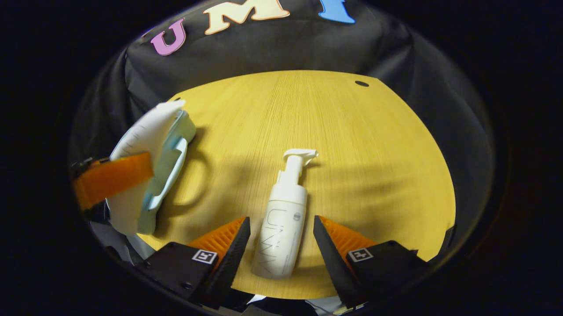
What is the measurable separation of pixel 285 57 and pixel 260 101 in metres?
0.368

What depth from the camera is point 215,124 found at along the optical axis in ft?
0.956

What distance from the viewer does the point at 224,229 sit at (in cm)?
11.1

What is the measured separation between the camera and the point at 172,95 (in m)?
0.575

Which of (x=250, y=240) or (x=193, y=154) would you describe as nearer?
(x=250, y=240)

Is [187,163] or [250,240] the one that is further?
[187,163]

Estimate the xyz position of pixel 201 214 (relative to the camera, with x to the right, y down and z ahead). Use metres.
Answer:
(-0.117, 0.089, 0.169)

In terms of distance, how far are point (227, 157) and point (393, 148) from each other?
0.300 m

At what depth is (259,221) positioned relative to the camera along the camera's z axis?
0.526 ft

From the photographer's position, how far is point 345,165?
0.637ft

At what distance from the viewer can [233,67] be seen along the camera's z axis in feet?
1.601

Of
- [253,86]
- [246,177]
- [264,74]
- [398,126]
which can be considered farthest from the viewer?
[264,74]

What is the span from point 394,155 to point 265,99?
0.323 m

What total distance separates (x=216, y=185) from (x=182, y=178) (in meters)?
0.084

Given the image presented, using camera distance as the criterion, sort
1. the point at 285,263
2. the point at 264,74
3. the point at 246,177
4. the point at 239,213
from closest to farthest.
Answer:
the point at 285,263, the point at 239,213, the point at 246,177, the point at 264,74

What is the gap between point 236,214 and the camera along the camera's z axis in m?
0.167

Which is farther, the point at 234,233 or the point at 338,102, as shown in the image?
the point at 338,102

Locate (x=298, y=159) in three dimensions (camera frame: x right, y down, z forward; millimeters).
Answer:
(21, -2, 173)

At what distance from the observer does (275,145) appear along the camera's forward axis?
0.230 meters

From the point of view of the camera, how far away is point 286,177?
16.0 cm

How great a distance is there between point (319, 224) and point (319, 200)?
4.9cm

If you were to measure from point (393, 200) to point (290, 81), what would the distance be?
452 mm

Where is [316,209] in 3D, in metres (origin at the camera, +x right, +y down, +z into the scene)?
(0.043, 0.068, 0.163)
